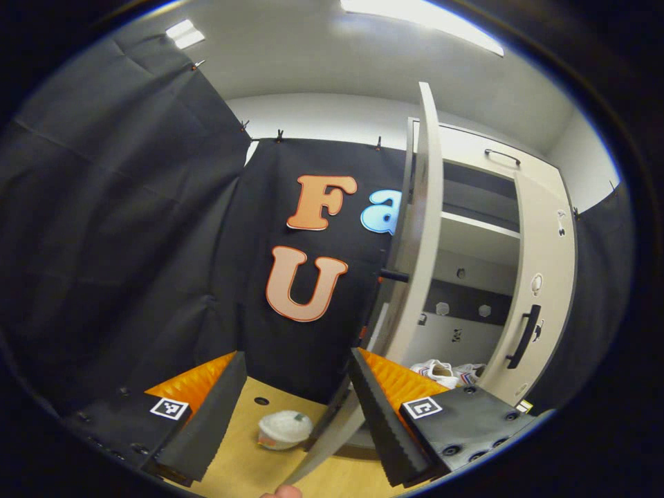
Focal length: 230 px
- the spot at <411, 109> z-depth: 1482 mm
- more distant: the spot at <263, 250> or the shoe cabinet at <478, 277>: the spot at <263, 250>
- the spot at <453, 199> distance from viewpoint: 651 mm
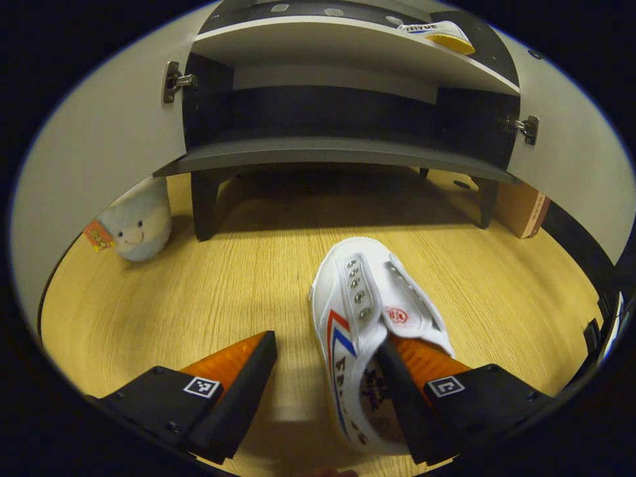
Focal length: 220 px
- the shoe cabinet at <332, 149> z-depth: 222 mm
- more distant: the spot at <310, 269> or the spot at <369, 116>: the spot at <369, 116>
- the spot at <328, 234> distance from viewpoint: 290 mm
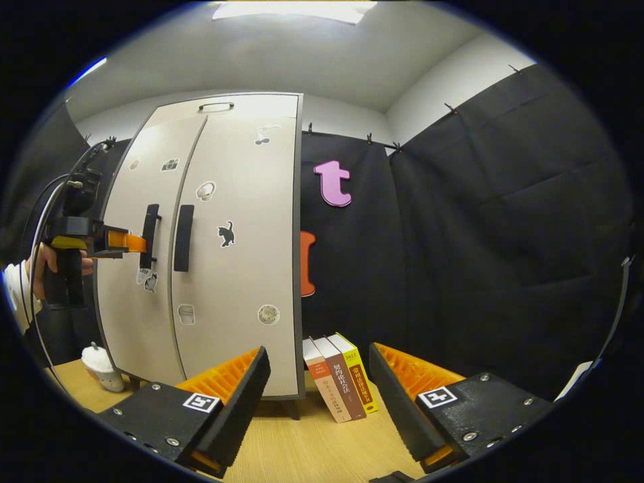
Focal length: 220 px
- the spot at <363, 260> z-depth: 992 mm
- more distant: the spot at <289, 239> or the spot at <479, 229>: the spot at <479, 229>
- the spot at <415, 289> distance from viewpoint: 939 mm
